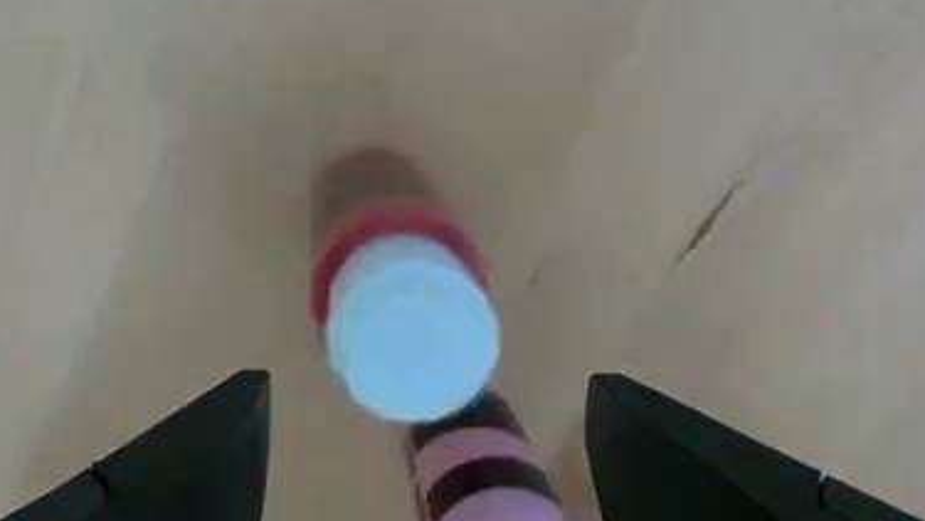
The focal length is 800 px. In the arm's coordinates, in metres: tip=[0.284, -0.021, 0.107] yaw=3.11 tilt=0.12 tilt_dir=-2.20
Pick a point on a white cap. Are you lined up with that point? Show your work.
White cap: at (413, 322)
Where the gripper would land: (408, 359)
Gap right in the image ≈ 0.001 m
Gap up in the image ≈ 0.006 m
Image right, in the arm's axes = (cos(yaw), sin(yaw)) = (cos(3.11), sin(3.11)) = (-1.000, 0.032)
Image up, in the arm's axes = (-sin(yaw), cos(yaw)) = (-0.032, -1.000)
Move = gap right · image right + gap up · image up = 0.001 · (-1.000, 0.032) + 0.006 · (-0.032, -1.000) = (-0.001, -0.006) m
Target = tip + move = (0.284, -0.021) + (-0.001, -0.006) = (0.283, -0.027) m
Length of the move = √((-0.001)² + (-0.006)²) = 0.006 m
Lined up (within 0.02 m)? 0.006 < 0.02, so yes
